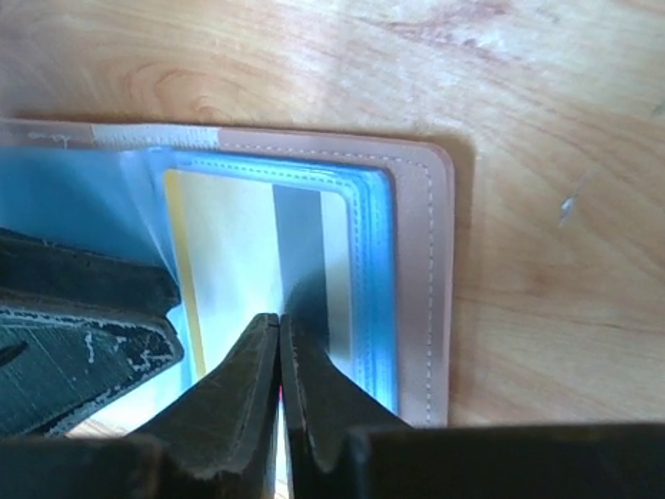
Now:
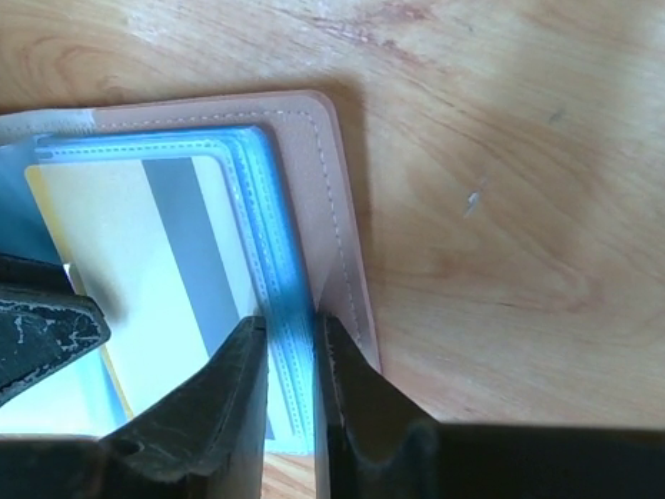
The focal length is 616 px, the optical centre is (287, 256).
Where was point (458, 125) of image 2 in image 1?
[547, 125]
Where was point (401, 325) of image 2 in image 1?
[493, 348]
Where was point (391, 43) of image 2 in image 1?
[471, 42]
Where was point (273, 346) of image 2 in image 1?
[359, 364]
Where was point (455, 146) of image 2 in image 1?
[545, 148]
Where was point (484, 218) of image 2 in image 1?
[581, 227]
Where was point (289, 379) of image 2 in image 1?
hidden
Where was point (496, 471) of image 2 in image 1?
on the gripper
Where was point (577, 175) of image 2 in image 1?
out of view
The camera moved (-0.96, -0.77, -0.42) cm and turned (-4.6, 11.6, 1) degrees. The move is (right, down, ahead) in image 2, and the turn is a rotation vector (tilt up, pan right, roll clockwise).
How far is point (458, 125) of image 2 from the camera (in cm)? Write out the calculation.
In image 1: (547, 125)
Lens distortion: small
With the camera's turn undone = (547, 125) rotated by (4.6, -11.6, -1) degrees = (411, 79)
Parallax in x = 411 − 458 = -47 px
Pixels from centre = 411 − 287 = 124 px
Depth = (focal length × move right − pixels from centre × move ahead) / parallax = (616 × (-0.96) − 124 × (-0.42)) / (-47) = (-591.36 − (-52.08)) / (-47) = -539.28 / (-47) = 11.5 cm
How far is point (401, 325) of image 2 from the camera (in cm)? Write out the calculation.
In image 1: (493, 348)
Lens distortion: small
With the camera's turn undone = (493, 348) rotated by (4.6, -11.6, -1) degrees = (361, 292)
Parallax in x = 361 − 401 = -40 px
Pixels from centre = 361 − 287 = 74 px
Depth = (focal length × move right − pixels from centre × move ahead) / parallax = (616 × (-0.96) − 74 × (-0.42)) / (-40) = (-591.36 − (-31.08)) / (-40) = -560.28 / (-40) = 14.0 cm
